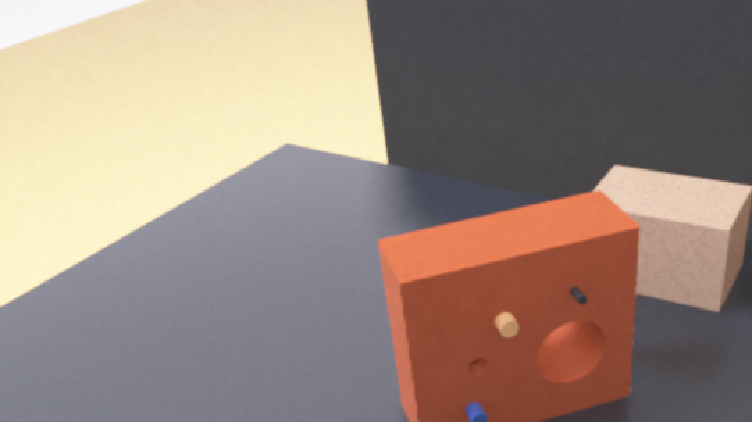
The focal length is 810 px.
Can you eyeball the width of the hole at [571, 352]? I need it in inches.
2 inches.
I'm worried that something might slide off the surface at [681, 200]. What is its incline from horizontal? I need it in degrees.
0°.
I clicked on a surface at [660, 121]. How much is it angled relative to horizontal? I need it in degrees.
90°.
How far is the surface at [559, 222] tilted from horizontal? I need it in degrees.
0°.
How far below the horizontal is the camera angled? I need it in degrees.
28°.
